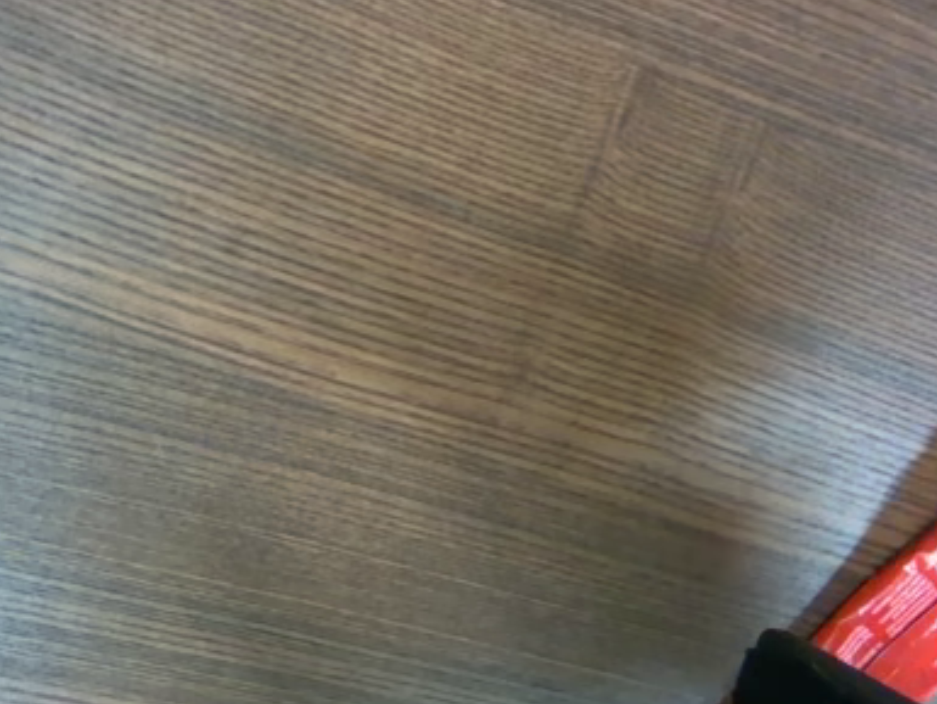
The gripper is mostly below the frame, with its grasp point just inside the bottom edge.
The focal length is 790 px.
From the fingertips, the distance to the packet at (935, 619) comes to 20 cm.
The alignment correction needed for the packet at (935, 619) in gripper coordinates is 16 cm to the right and 8 cm down.
